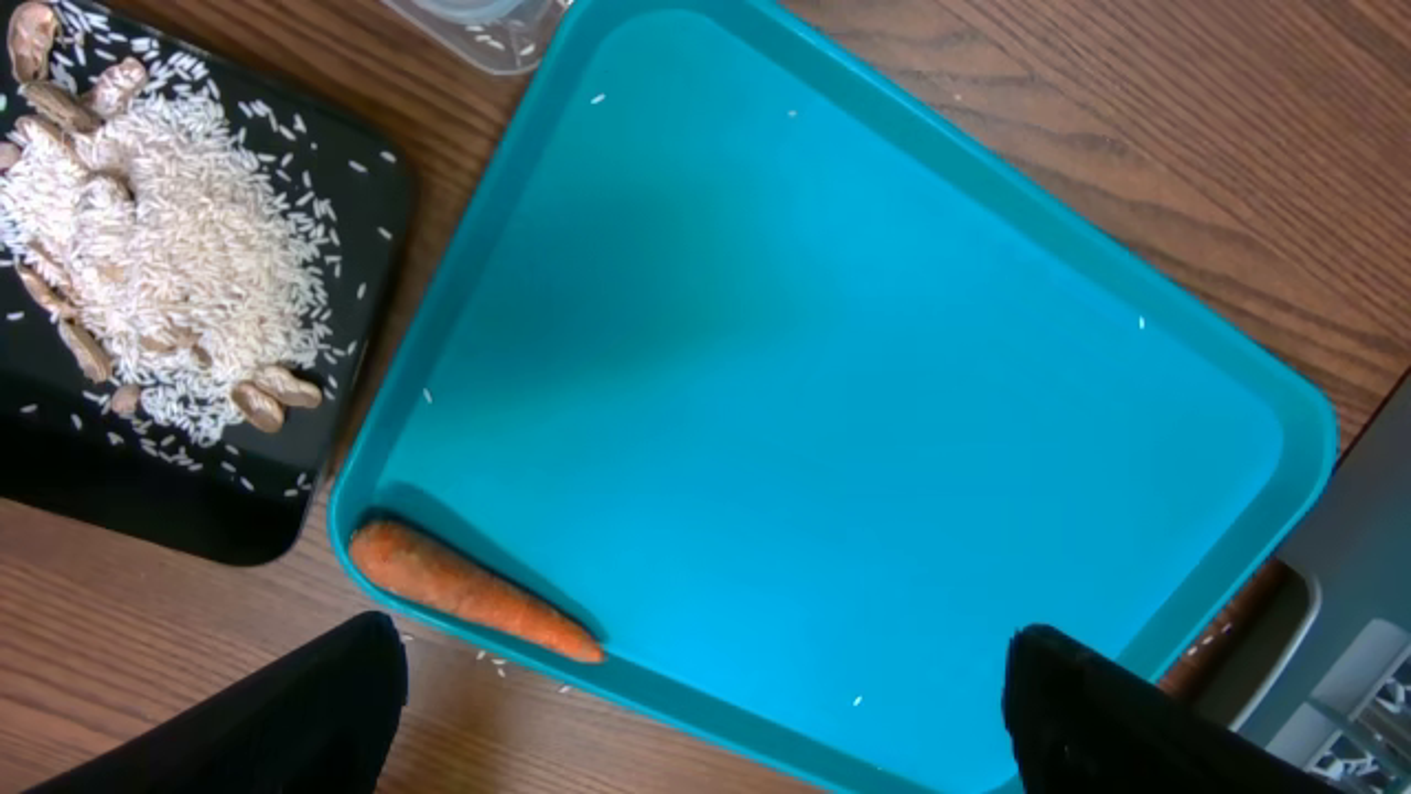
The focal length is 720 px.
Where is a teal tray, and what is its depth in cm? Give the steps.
Pixel: (841, 428)
Opposite edges: (702, 734), (991, 154)
Apparent size = √((991 - 702)² + (734 - 154)²) = 648 px
Real size ≈ 30.4 cm
Depth = focal length · real size / apparent size = 720 · 30.4 / 648 = 33.8 cm
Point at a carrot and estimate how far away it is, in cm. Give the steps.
Pixel: (404, 561)
Opposite edges: (352, 537), (601, 661)
Apparent size = √((601 - 352)² + (661 - 537)²) = 278 px
Real size ≈ 12.8 cm
Depth = focal length · real size / apparent size = 720 · 12.8 / 278 = 33.2 cm
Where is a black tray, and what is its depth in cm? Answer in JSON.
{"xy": [95, 481], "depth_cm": 30.0}
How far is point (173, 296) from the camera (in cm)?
27.9
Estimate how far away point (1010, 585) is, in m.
0.367
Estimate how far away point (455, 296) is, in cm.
29.3
